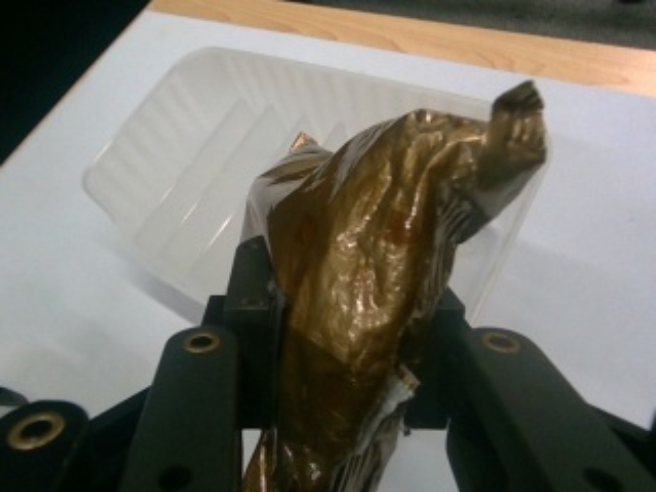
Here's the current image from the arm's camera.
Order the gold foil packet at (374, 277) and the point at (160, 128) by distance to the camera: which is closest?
The gold foil packet at (374, 277).
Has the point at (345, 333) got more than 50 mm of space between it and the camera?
Yes.
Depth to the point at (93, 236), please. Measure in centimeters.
35.9 cm.
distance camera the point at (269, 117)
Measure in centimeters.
29.6 cm.
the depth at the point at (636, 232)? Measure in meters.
0.275 m.
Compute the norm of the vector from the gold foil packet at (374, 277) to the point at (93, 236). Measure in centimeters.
35.5 cm.
